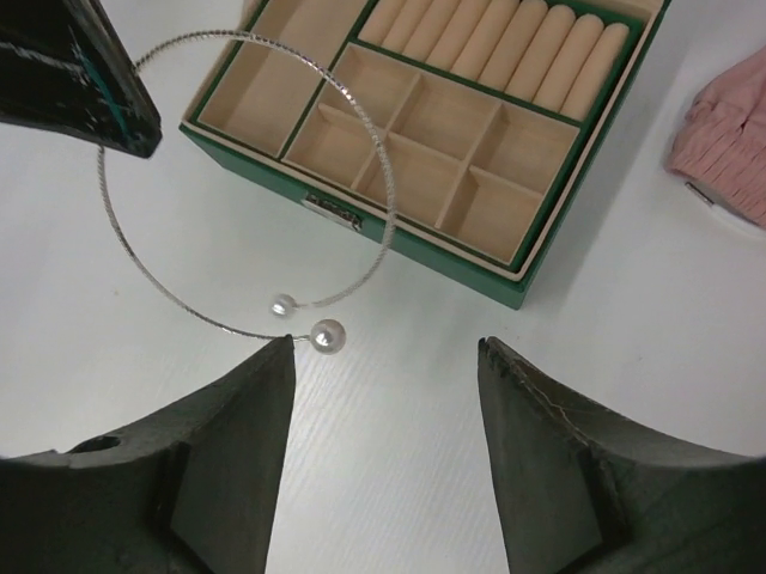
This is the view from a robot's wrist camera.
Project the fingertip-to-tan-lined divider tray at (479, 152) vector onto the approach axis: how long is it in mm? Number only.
150

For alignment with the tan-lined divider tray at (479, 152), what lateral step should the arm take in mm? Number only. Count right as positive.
49

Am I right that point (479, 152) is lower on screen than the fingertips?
no

